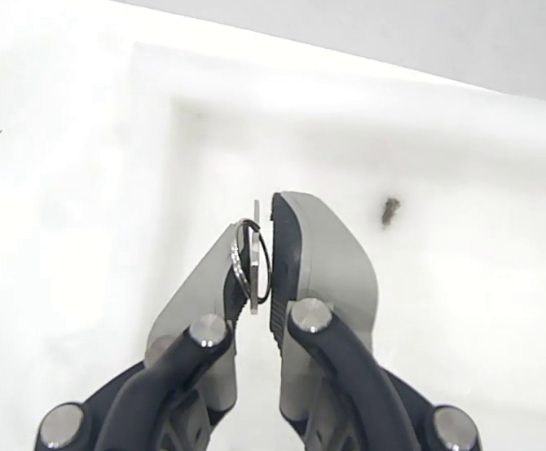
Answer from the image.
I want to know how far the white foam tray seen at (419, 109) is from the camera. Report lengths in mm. approx. 159 mm
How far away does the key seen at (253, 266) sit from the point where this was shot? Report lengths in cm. approx. 10.8 cm
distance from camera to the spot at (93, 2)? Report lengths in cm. approx. 21.1 cm
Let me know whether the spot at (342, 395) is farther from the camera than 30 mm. yes
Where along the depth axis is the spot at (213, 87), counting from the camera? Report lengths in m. approx. 0.163 m
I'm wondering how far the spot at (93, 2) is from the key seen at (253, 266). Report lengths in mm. approx. 194 mm
